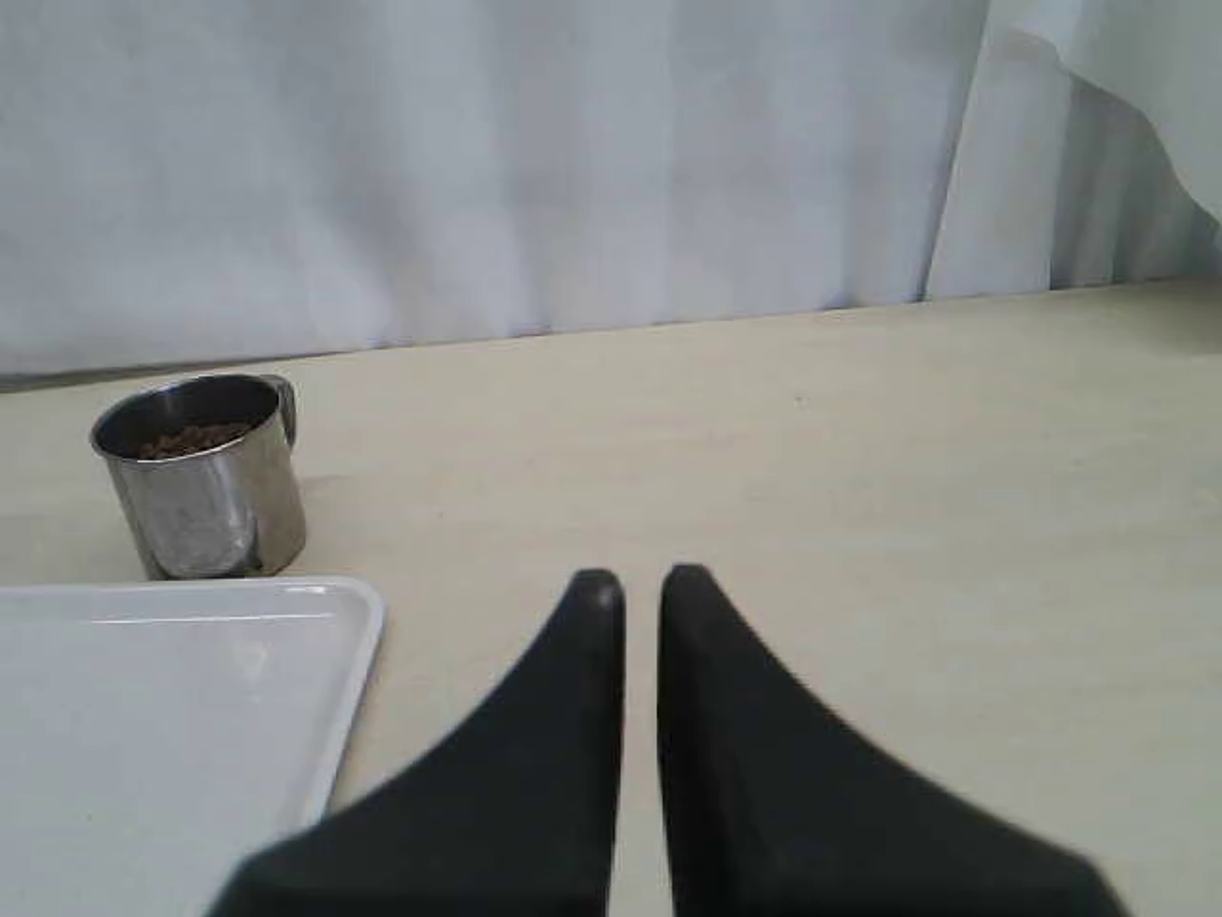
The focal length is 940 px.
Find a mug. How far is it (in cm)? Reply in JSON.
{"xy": [214, 511], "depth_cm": 43.5}
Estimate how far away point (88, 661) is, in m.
0.420
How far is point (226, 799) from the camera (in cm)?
35.1
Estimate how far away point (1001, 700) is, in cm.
38.2
